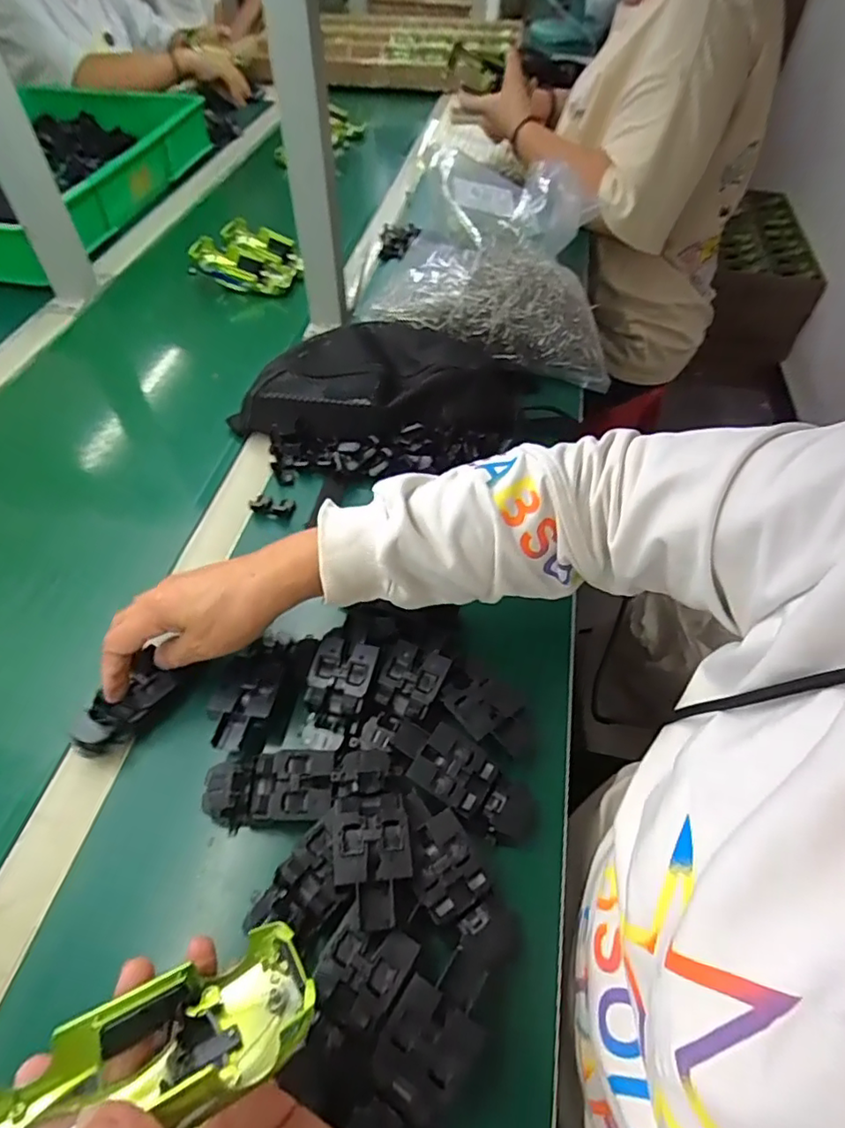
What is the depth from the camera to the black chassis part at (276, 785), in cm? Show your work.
Opposite edges: (201, 798), (333, 784)
True size parallel to the image plane ~ 8.5 cm
Size in pixels = sqrt((333 - 201)**2 + (798 - 784)**2) = 133 px
Focal length ~ 580 px
Depth = focal length * true size / size in pixels = 580 * 8.5 / 133 = 37.1 cm
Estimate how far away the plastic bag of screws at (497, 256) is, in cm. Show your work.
Opposite edges: (356, 304), (610, 381)
True size parallel to the image plane ~ 31.6 cm
Size in pixels = sqrt((610 - 356)**2 + (381 - 304)**2) = 265 px
Depth = focal length * true size / size in pixels = 580 * 31.6 / 265 = 69.2 cm
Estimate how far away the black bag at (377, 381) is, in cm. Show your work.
Opposite edges: (252, 385), (522, 385)
True size parallel to the image plane ~ 28.5 cm
Size in pixels = 522 - 252 = 270 px
Depth = focal length * true size / size in pixels = 580 * 28.5 / 270 = 61.2 cm
